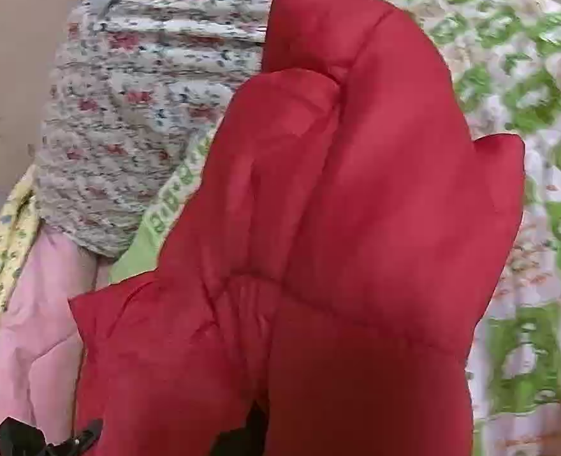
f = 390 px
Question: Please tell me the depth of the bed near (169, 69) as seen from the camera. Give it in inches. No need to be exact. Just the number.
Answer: 22

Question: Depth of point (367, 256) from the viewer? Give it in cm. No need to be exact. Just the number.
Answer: 9

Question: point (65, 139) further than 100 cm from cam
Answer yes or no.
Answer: No.

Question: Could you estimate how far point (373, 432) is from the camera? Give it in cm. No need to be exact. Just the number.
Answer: 7

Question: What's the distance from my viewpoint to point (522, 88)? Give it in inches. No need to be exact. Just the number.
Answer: 8

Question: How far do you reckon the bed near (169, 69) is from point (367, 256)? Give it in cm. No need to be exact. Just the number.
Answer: 55

